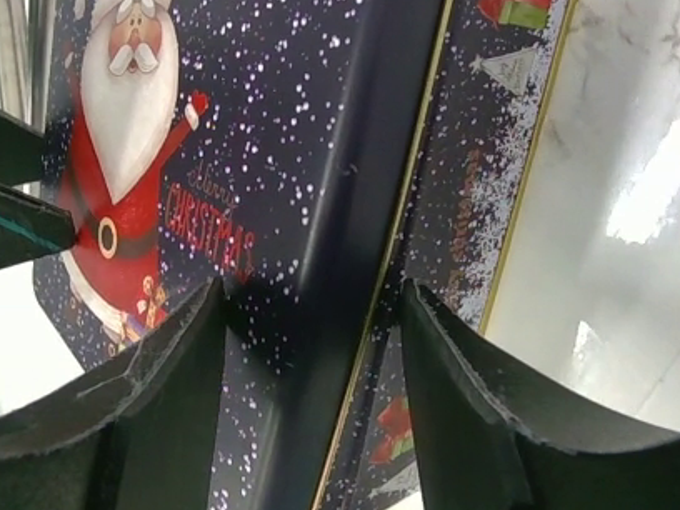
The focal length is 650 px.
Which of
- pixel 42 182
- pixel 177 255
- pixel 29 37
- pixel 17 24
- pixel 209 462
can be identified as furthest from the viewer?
pixel 17 24

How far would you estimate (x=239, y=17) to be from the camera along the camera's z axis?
139 millimetres

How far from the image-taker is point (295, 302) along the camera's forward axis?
0.423 feet

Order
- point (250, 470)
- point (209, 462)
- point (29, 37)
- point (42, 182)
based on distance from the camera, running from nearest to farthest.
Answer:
point (209, 462)
point (250, 470)
point (42, 182)
point (29, 37)

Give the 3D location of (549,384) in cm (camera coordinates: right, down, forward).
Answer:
(2.9, 1.7, 9.1)

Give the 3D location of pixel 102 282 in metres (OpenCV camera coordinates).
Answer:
(-0.074, 0.008, 0.201)

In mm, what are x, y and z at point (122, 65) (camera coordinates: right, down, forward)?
(-63, -55, 183)

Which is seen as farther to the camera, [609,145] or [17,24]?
[17,24]

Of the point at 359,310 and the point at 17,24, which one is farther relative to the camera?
the point at 17,24

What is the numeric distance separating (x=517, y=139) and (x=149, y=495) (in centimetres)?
11.1

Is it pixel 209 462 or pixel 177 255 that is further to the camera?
pixel 177 255

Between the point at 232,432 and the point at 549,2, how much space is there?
0.383 feet

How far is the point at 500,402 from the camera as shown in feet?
0.274

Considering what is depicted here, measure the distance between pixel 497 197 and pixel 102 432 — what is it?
11.0cm

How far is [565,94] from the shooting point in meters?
0.158

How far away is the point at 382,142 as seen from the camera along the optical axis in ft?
0.396

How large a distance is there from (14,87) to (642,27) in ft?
1.227

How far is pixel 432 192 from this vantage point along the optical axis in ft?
0.441

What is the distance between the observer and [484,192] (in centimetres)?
14.8

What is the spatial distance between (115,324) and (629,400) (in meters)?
0.141

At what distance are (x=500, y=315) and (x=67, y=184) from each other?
0.148 metres

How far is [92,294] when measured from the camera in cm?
20.7

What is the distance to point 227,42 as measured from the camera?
0.469 ft
